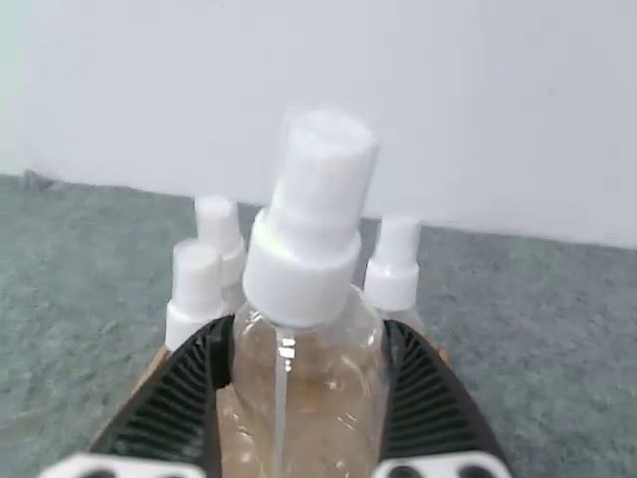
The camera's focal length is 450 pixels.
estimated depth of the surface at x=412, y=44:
40.5 cm
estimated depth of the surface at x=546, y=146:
44.2 cm
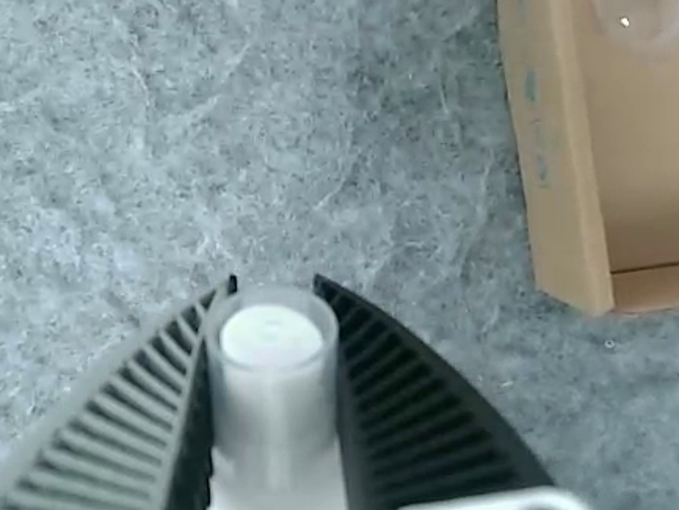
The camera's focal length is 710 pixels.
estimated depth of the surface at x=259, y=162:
25.0 cm
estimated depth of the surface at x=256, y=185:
24.9 cm
